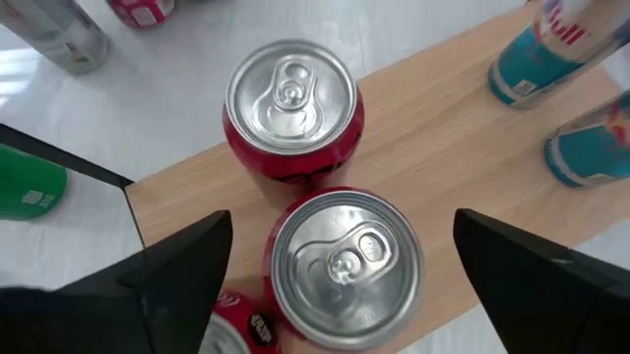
Input: If you stood behind the camera looking the way it points, which hand would be on the side of the green can at pixel (33, 178): right or left?
[A] right
[B] left
Output: B
Input: In this photo, which edge of the red Coca-Cola can at pixel (239, 330) faces toward the green can at pixel (33, 178): left or right?
[A] right
[B] left
Output: B
